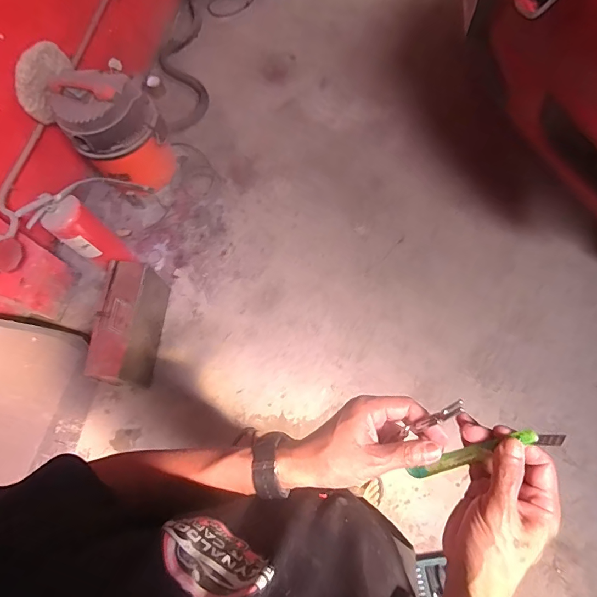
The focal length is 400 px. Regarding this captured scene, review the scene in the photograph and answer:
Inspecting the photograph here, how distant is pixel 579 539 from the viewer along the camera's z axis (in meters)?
1.207

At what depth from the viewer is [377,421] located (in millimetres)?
384

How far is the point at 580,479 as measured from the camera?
1.279 m

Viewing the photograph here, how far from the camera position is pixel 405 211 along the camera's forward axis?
160.2 centimetres

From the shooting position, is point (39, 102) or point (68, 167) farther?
point (68, 167)

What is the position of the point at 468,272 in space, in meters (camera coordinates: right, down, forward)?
(0.633, -0.098, 1.506)

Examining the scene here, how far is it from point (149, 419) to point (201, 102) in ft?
4.511

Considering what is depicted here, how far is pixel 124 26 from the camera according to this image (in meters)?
1.654

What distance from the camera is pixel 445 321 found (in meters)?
1.452

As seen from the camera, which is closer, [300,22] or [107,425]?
[107,425]

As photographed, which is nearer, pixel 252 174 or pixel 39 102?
pixel 39 102

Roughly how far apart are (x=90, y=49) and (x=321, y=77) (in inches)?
37.70

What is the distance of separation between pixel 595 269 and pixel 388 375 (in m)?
0.826

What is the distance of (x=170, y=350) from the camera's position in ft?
4.891

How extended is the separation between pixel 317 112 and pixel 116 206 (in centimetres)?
96.4

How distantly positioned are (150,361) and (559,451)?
1402mm

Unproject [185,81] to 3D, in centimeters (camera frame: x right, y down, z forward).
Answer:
(-52.3, -100.7, 185.0)

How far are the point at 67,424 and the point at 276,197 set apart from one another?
1128mm

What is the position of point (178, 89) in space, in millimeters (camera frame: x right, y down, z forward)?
(-551, -959, 1827)

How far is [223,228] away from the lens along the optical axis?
5.358 feet

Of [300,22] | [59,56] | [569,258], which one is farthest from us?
[300,22]

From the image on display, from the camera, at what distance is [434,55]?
172.1 centimetres

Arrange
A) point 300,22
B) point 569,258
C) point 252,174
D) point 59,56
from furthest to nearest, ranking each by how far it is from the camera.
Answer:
point 300,22 → point 252,174 → point 569,258 → point 59,56
